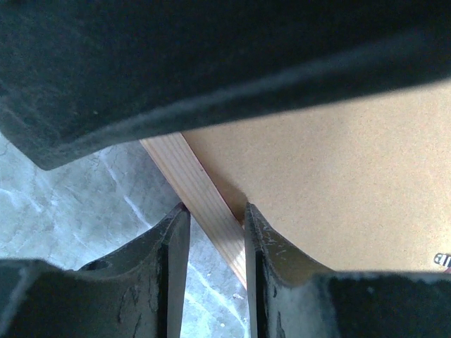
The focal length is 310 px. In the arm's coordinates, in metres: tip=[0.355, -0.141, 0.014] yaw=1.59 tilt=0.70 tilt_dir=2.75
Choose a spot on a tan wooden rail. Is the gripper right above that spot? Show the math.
Tan wooden rail: at (204, 190)
Going straight down, the gripper lands at: (217, 206)
Offset right in the image ≈ -0.009 m
Offset up in the image ≈ 0.013 m
Image right, in the arm's axes = (cos(yaw), sin(yaw)) = (cos(1.59), sin(1.59)) = (-0.019, 1.000)
Image up, in the arm's axes = (-sin(yaw), cos(yaw)) = (-1.000, -0.019)
Move = offset right × image right + offset up × image up = -0.009 × (-0.019, 1.000) + 0.013 × (-1.000, -0.019) = (-0.013, -0.009) m
Target = tip + move = (0.355, -0.141) + (-0.013, -0.009) = (0.342, -0.150) m
Length of the move = √((-0.013)² + (-0.009)²) = 0.016 m
Lined up (within 0.02 m)? 0.016 < 0.02, so yes
